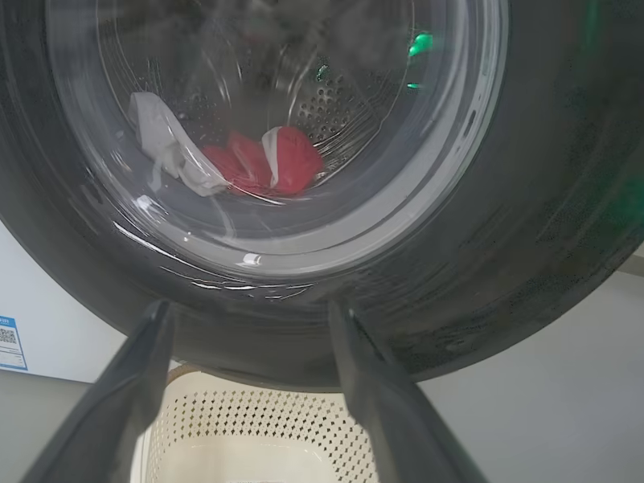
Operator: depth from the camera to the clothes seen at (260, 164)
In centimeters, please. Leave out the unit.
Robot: 42.9
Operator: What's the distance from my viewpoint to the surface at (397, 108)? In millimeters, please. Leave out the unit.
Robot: 367
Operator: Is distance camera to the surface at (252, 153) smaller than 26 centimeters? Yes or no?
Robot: No.
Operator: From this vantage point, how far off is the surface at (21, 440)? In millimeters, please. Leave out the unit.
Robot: 419
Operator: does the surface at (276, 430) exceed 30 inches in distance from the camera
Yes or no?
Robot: No.
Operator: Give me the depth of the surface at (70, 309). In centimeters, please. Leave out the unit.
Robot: 41.2
